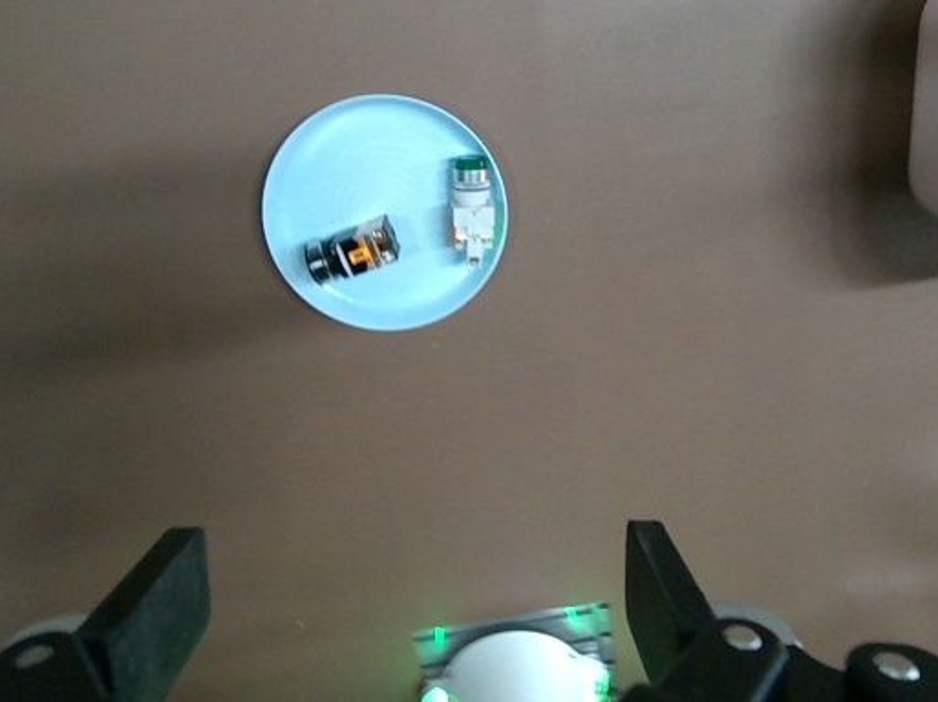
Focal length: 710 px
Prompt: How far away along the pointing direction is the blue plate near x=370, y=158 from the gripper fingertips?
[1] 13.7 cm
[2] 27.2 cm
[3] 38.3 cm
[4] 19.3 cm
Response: [3]

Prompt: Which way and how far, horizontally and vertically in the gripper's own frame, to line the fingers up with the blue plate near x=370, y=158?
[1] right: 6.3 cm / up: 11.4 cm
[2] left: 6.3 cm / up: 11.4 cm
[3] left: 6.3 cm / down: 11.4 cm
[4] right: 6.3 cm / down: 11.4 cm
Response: [2]

